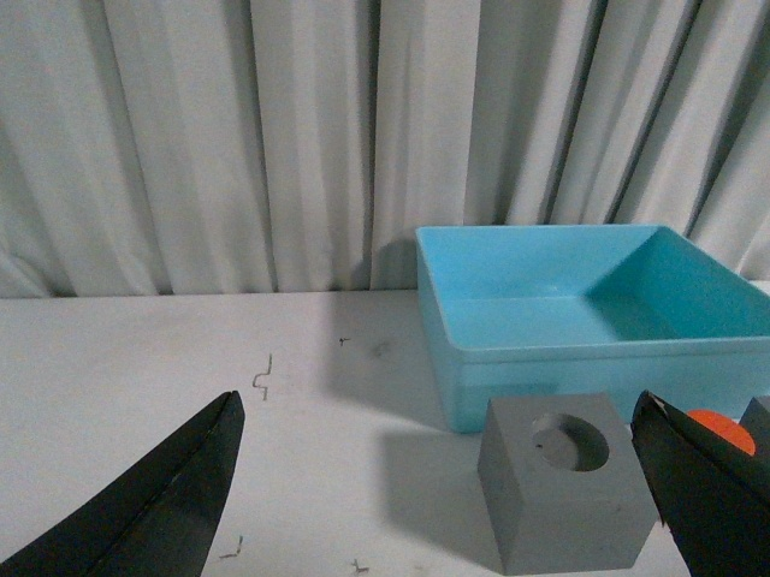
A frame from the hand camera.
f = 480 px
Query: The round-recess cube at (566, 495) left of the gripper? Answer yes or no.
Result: no
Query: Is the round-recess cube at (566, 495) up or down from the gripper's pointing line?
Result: The gripper should go down.
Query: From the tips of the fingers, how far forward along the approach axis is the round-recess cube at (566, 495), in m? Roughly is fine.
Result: Roughly 0.11 m ahead of the tips.
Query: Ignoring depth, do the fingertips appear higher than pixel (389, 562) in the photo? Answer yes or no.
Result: Yes.
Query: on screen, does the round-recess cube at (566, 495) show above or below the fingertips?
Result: The round-recess cube at (566, 495) appears below the fingertips in the image.
